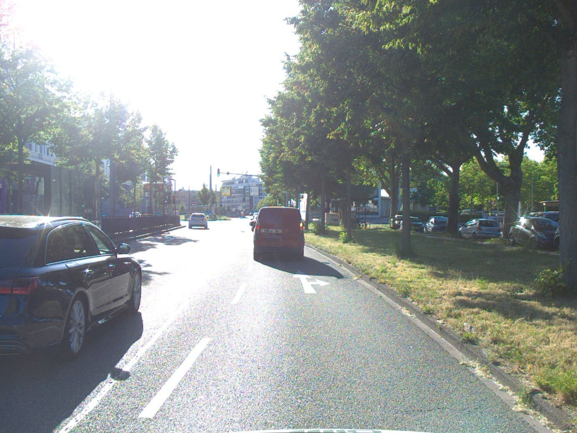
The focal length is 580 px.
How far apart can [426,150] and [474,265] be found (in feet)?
12.3

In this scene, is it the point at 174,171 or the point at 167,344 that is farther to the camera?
the point at 174,171

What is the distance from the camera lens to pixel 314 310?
1005cm

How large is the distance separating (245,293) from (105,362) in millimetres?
5735

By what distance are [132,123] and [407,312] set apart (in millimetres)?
20385

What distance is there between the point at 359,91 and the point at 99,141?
1386cm

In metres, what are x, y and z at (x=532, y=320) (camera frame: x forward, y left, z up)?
(7.97, -3.38, -1.37)

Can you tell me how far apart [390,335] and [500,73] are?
24.2 ft

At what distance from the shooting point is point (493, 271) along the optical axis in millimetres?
14904

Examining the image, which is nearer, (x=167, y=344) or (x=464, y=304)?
(x=167, y=344)

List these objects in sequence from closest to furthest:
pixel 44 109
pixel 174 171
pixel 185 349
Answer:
pixel 185 349, pixel 44 109, pixel 174 171

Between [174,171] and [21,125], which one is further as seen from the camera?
[174,171]

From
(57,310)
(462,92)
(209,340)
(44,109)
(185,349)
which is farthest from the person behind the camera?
(44,109)

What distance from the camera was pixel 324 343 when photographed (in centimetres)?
738

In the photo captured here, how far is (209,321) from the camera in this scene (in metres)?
8.85

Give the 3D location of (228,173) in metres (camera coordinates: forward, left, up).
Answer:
(65.00, 6.63, 4.53)

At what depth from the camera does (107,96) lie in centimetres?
2848

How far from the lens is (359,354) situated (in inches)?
271

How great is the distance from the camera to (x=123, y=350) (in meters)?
6.82

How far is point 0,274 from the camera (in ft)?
15.3

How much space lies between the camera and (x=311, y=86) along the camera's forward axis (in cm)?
1811

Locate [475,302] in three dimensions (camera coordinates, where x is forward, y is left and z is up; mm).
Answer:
(9762, -3154, -1377)

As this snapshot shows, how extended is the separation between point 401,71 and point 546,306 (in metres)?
5.94
